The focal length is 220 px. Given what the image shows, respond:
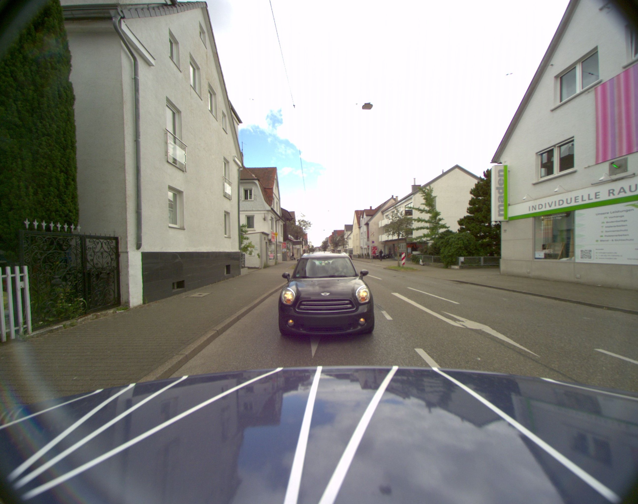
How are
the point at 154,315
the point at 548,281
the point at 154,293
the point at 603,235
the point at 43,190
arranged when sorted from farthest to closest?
the point at 548,281 > the point at 603,235 > the point at 154,293 > the point at 154,315 > the point at 43,190

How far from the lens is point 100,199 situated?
5.66m

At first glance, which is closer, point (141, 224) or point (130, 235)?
point (130, 235)

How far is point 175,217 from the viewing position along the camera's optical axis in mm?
8083

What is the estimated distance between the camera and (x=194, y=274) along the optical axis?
889 cm

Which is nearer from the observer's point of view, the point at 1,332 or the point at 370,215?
the point at 1,332

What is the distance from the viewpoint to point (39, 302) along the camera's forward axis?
4.44 m

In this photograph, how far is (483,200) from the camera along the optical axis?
1753cm

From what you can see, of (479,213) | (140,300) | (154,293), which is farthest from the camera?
(479,213)

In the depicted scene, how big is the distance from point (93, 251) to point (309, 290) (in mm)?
5647

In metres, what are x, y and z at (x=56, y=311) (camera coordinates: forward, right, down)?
(4.29, -5.05, 1.09)

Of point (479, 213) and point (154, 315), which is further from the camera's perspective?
point (479, 213)

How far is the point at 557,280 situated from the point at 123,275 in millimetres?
16236

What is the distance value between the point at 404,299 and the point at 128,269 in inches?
326

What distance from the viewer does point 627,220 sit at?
25.4 ft

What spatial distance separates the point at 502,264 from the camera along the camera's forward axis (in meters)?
12.9

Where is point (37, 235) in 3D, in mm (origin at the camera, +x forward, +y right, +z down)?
(4256, -5369, -369)

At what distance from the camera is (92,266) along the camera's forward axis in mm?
5612

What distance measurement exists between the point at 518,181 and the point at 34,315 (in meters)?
18.3

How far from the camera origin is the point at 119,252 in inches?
224

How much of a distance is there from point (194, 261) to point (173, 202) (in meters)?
2.32

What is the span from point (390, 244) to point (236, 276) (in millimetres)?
32709

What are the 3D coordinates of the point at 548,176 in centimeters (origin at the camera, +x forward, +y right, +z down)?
(1268, 1292, -442)
